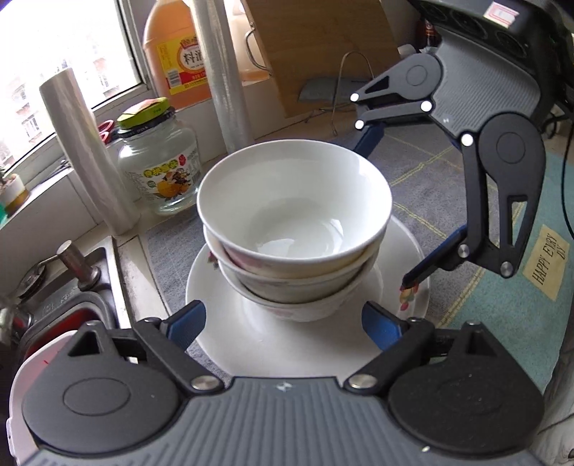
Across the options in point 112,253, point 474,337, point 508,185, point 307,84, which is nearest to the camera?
point 474,337

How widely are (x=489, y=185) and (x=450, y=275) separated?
0.643 ft

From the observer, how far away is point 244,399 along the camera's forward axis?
0.175ft

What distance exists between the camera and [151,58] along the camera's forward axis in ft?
1.050

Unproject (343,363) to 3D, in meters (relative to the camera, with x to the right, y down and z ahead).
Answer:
(0.039, 0.081, 0.161)

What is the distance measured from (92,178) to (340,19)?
0.518 m

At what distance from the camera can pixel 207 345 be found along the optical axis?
162mm

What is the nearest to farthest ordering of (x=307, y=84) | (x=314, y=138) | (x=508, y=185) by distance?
1. (x=508, y=185)
2. (x=307, y=84)
3. (x=314, y=138)

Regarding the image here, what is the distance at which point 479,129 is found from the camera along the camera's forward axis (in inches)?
4.40

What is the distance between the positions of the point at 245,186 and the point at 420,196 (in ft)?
0.767

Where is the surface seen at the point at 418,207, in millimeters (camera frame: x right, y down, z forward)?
(159, -41, 289)

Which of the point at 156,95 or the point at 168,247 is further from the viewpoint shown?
the point at 156,95

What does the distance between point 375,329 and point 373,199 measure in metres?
0.075

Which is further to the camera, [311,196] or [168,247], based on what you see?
[168,247]

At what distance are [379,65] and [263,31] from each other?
27.0 cm

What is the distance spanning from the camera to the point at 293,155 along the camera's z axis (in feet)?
0.588

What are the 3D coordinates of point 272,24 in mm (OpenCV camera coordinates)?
(-19, -354, 332)

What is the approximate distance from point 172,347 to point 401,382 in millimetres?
69

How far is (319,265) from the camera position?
11.8cm

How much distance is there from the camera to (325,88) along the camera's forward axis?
15.97 inches

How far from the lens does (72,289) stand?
28.5 centimetres

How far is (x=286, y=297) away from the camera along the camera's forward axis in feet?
0.446
